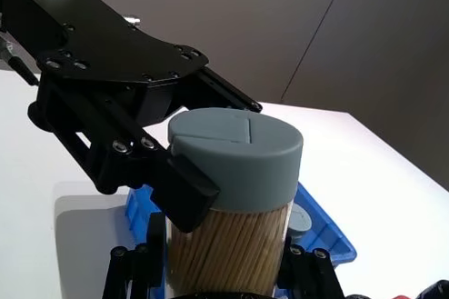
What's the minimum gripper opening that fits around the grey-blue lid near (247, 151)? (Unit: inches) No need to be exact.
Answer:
2 inches
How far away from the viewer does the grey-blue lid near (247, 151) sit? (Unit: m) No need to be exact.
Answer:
0.12 metres
